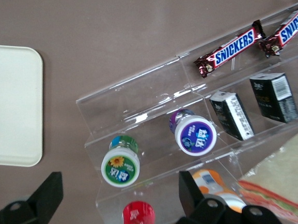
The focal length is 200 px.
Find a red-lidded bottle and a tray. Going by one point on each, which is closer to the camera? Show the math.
Red-lidded bottle: pixel (138, 214), depth ≈ 28.3 cm
Tray: pixel (3, 105), depth ≈ 44.3 cm
Comparison: 28.3 < 44.3
Closer: red-lidded bottle
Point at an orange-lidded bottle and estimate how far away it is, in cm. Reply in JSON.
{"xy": [215, 184], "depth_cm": 26.0}
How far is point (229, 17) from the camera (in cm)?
41.0
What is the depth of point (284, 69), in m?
0.412
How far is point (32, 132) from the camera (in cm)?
45.0
